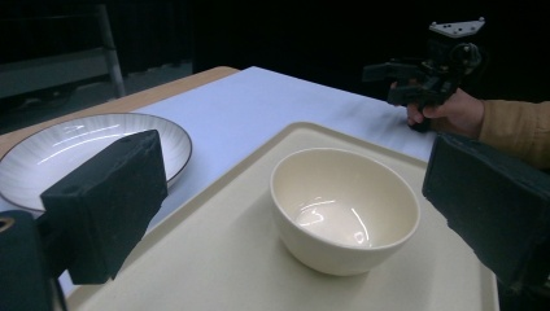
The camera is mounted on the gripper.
<question>Could you estimate how far the surface at (122, 130) is from the camera (centimetres)?</question>
<answer>36.4</answer>
<question>Find a bowl and give the pixel.</question>
<answer>(344, 207)</answer>
